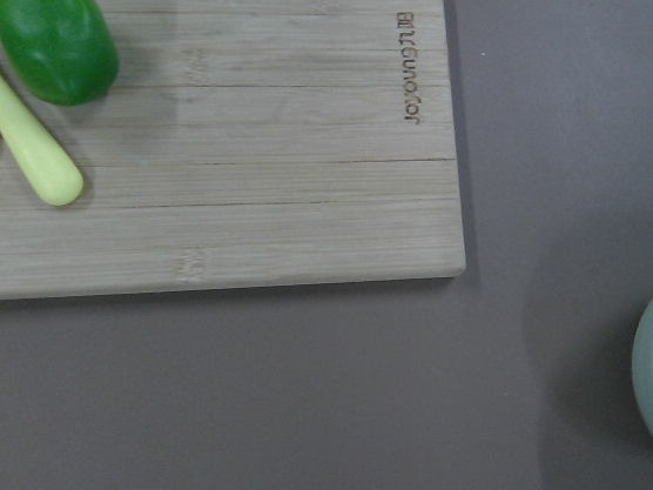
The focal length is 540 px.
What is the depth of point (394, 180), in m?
0.299
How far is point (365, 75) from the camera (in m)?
0.309
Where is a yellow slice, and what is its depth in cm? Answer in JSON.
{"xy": [40, 161], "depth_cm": 26.8}
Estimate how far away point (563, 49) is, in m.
0.347
